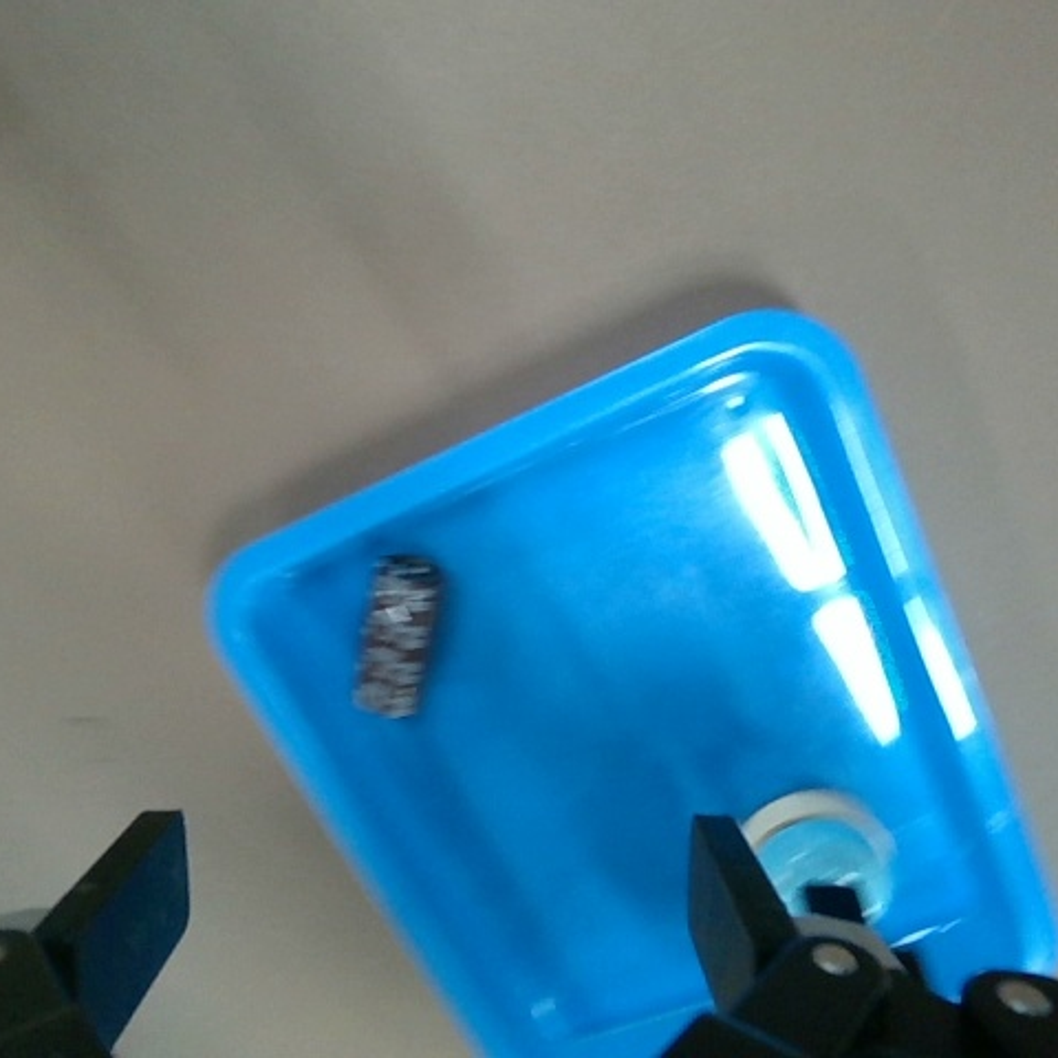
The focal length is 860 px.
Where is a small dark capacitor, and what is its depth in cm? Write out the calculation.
Pixel: (400, 635)
Opposite edges: (382, 716), (414, 556)
Span in pixels = √((414 − 382)² + (716 − 556)²) = 163 px
Physical span ≈ 6.7 cm
Depth = focal length × physical span ÷ span in pixels = 860 × 6.7 ÷ 163 = 35.3 cm
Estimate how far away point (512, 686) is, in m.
0.371
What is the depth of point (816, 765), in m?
0.374
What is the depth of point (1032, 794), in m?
0.372
